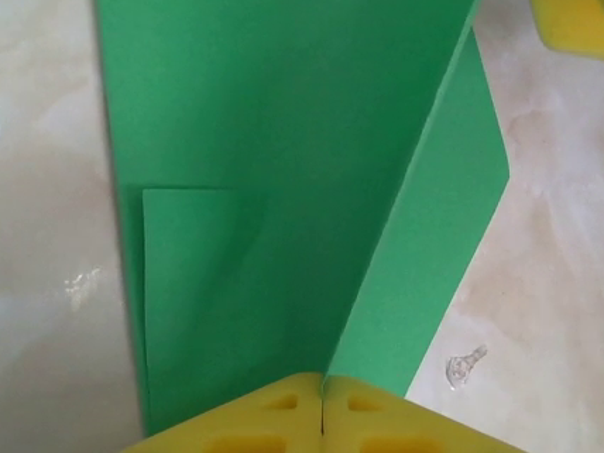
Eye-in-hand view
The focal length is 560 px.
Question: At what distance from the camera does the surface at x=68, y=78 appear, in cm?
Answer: ~9.3 centimeters

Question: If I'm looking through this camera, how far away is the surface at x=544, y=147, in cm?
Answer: ~15.4 centimeters

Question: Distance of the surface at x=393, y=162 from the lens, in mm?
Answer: ~119 millimeters

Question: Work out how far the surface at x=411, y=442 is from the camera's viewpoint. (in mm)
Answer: ~72 millimeters

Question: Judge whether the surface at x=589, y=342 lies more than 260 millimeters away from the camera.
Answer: No

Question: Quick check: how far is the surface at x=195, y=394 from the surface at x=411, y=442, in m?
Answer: ~0.039 meters

